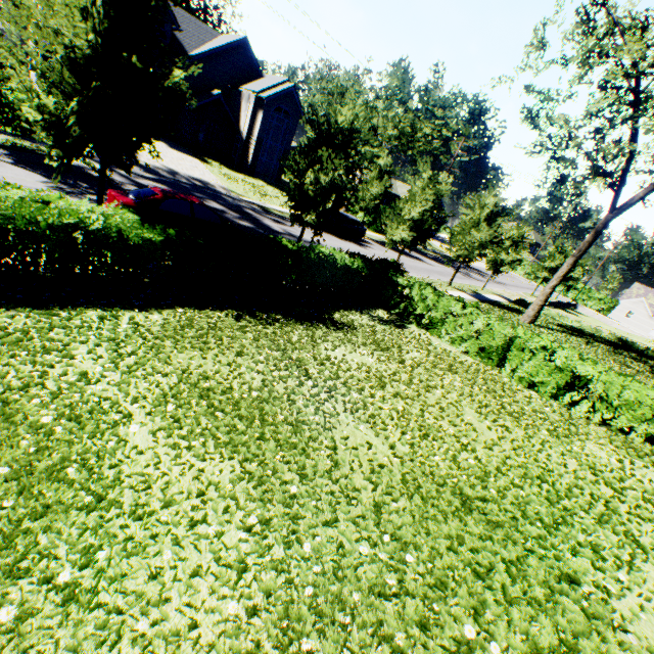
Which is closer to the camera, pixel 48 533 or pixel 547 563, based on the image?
pixel 48 533

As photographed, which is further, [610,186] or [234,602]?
[610,186]

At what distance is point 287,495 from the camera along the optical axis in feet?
12.3

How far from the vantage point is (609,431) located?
26.4ft

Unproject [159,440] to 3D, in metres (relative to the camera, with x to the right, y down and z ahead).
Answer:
(-2.07, 1.41, 4.04)

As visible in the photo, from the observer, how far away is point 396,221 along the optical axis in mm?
17578

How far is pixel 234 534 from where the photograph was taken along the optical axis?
3.22 metres

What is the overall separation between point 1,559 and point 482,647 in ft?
12.6

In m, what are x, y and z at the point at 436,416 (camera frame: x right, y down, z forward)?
(2.14, 1.74, 6.36)

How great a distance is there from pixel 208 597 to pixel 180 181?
2438cm

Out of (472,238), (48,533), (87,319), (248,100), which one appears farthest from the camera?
(248,100)

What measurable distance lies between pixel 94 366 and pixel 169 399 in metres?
1.32

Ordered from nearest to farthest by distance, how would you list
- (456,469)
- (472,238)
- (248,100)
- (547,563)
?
1. (547,563)
2. (456,469)
3. (472,238)
4. (248,100)

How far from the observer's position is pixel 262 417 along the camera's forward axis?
193 inches

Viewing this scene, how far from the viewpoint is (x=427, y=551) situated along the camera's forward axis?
3.33m

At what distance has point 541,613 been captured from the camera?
2920mm

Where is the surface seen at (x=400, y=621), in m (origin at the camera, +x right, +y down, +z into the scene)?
(0.58, 2.33, 2.59)

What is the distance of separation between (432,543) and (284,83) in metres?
38.6

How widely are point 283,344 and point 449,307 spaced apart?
266 inches

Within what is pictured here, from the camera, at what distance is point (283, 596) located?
2.73 metres

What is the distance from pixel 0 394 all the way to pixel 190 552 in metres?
3.11

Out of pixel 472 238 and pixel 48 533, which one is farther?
pixel 472 238

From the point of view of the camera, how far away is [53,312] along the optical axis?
586cm
